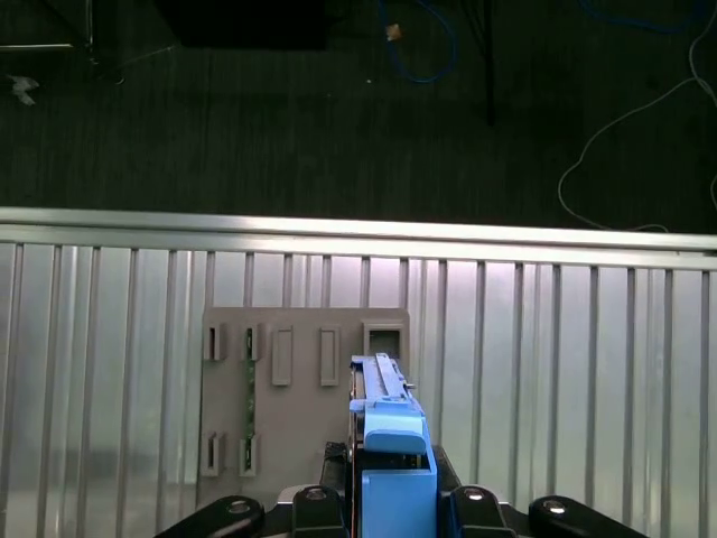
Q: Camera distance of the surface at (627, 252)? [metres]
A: 0.460
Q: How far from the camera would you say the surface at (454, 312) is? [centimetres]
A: 45.6
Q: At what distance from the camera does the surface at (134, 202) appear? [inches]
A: 49.9
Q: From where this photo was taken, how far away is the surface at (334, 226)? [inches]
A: 17.9
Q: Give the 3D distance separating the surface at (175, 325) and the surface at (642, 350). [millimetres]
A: 484
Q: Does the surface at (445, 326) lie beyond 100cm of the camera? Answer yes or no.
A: no
